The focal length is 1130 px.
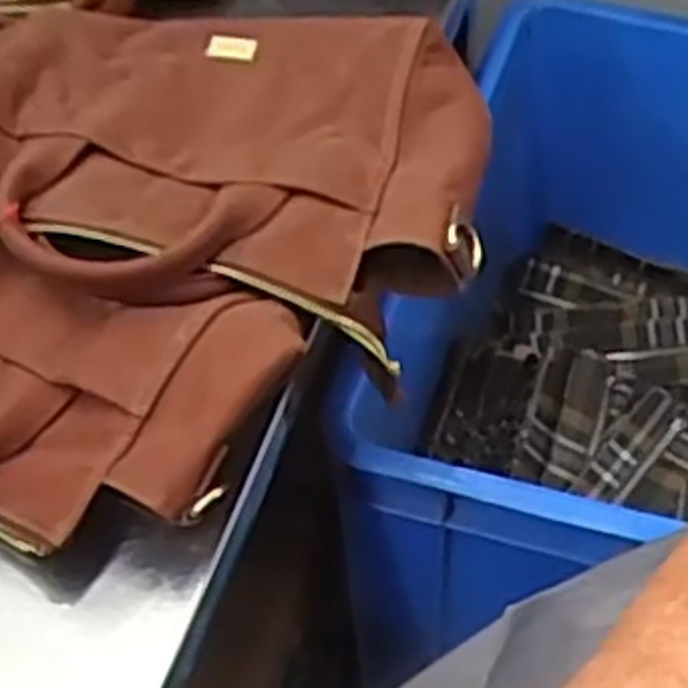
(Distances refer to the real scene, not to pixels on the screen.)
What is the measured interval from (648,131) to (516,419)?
0.280 metres

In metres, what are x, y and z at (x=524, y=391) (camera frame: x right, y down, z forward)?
(0.144, 0.038, 0.895)

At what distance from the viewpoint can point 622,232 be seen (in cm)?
105.0

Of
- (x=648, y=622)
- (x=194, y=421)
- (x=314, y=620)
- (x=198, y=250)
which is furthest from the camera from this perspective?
(x=314, y=620)

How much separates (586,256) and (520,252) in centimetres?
6.3

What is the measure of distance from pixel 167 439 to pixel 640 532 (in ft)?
0.887

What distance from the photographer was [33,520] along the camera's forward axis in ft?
1.561

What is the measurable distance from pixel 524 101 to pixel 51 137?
1.656 ft

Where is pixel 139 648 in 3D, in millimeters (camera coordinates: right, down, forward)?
(-88, 131, 480)

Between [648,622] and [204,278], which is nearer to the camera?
[648,622]

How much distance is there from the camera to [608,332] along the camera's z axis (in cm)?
107.4

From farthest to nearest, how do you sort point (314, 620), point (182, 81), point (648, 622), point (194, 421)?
1. point (314, 620)
2. point (182, 81)
3. point (194, 421)
4. point (648, 622)

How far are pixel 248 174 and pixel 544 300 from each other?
582 mm

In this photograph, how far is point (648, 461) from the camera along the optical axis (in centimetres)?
87.7

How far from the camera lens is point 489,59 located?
930 millimetres

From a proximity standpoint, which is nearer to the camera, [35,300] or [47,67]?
[35,300]

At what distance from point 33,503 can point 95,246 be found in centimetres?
12.8

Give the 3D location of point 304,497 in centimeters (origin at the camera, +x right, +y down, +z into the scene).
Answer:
(-3.2, 12.8, 93.0)

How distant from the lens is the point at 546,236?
1.078 meters

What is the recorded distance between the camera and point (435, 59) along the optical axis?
633mm

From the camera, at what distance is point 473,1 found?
2.850 feet

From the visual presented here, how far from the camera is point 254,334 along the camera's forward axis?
0.505 m

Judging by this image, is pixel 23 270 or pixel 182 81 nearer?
pixel 23 270
